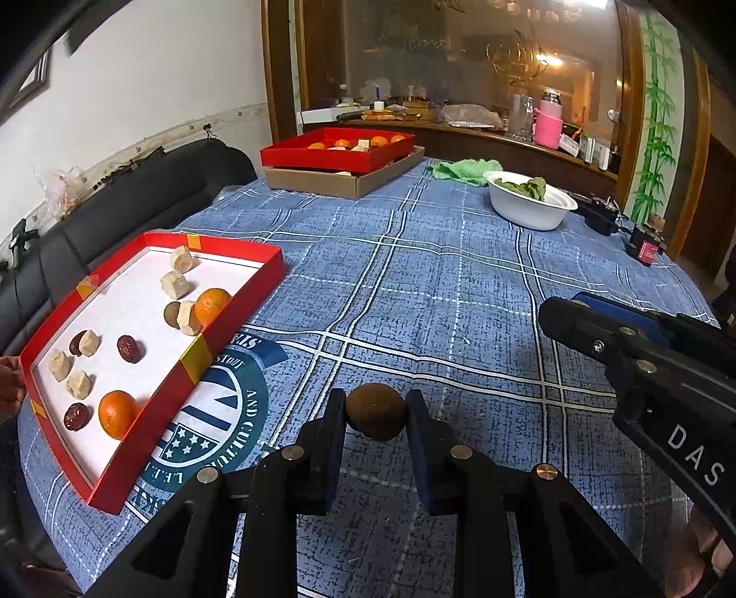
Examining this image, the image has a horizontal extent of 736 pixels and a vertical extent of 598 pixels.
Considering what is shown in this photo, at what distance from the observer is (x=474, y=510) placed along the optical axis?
54mm

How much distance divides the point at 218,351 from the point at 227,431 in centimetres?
6.7

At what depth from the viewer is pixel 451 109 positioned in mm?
764

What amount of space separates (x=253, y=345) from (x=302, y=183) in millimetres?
342

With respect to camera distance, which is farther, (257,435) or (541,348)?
(541,348)

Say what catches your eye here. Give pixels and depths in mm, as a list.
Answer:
- dark brown round fruit (375, 417): 105 mm

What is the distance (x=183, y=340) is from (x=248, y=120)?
5.195 ft

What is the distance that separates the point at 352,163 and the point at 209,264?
0.27 meters

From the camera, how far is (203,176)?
0.95 metres

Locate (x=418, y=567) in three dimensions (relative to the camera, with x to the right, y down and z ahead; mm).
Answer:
(23, 112, 95)

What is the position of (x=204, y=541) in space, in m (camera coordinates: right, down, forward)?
(-0.037, 0.048, 0.042)

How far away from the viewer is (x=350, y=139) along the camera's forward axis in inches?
22.15

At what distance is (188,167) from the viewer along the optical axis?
882mm

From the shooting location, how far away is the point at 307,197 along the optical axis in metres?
0.42

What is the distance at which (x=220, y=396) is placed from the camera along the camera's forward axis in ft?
0.54

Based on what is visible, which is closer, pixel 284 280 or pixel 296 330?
pixel 296 330

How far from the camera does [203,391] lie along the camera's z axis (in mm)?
165

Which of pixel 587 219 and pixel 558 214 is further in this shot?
pixel 587 219
